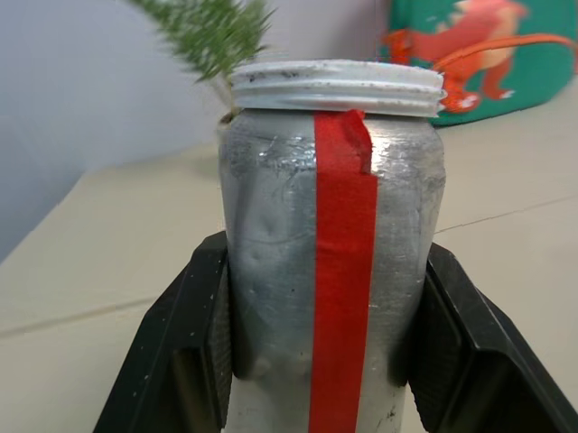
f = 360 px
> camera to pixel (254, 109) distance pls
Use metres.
approximately 0.067 metres
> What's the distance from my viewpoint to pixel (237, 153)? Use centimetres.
approximately 6.5 centimetres
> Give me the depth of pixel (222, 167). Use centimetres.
approximately 6.9 centimetres
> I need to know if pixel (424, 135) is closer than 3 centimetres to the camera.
no
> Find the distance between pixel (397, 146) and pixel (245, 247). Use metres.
approximately 0.033 metres
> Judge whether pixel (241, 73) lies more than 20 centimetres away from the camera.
no
